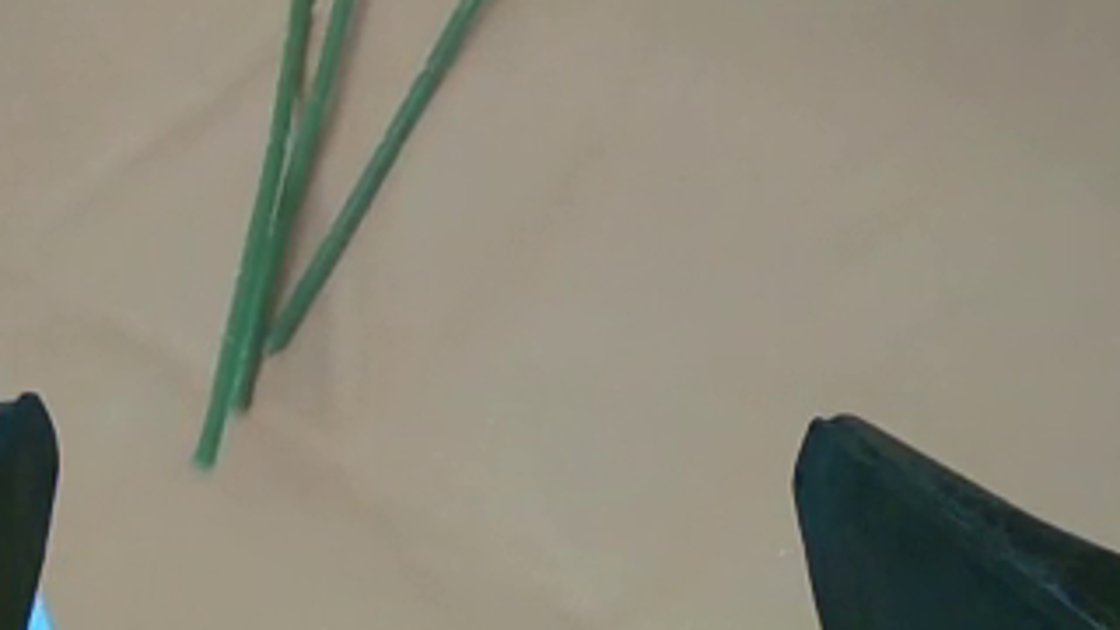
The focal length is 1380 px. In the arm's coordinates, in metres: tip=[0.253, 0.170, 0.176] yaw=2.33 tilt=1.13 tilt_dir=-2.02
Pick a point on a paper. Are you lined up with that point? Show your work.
Paper: at (1009, 50)
Spot straight below the gripper: (913, 451)
Error right in the image ≈ 0.023 m
Error up in the image ≈ 0.080 m
Image right, in the arm's axes = (cos(yaw), sin(yaw)) = (cos(2.33), sin(2.33)) = (-0.688, 0.725)
Image up, in the arm's axes = (-sin(yaw), cos(yaw)) = (-0.725, -0.688)
Move = error right × image right + error up × image up = 0.023 × (-0.688, 0.725) + 0.080 × (-0.725, -0.688) = (-0.074, -0.038) m
New position = tip + move = (0.253, 0.170) + (-0.074, -0.038) = (0.179, 0.132) m
Distance to move = √((-0.074)² + (-0.038)²) = 0.083 m
Lined up (within 0.02 m)? 0.083 ≥ 0.02, so no
